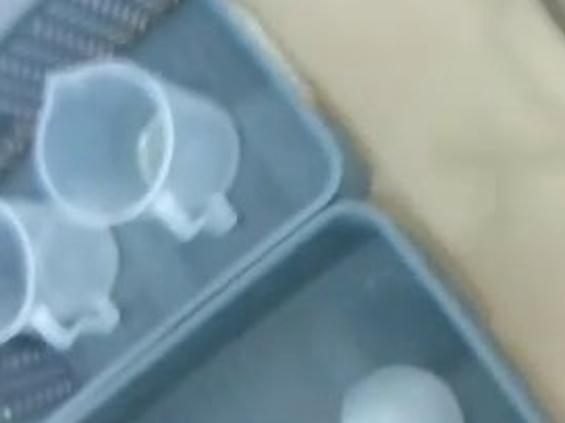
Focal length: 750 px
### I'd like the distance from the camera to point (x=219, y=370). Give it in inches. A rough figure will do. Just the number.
21

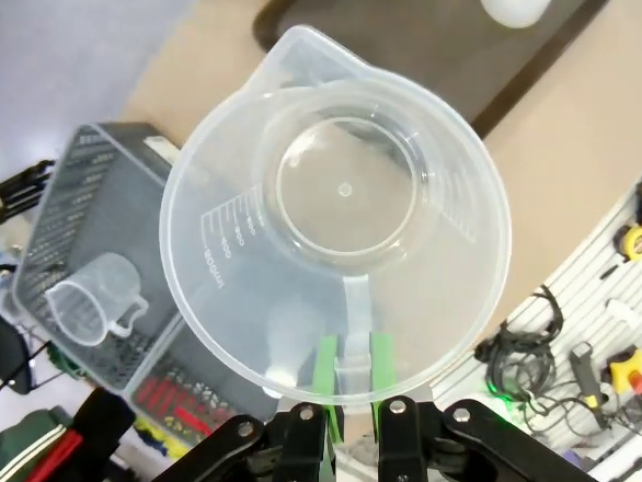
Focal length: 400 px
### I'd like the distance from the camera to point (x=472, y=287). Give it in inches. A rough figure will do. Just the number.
4

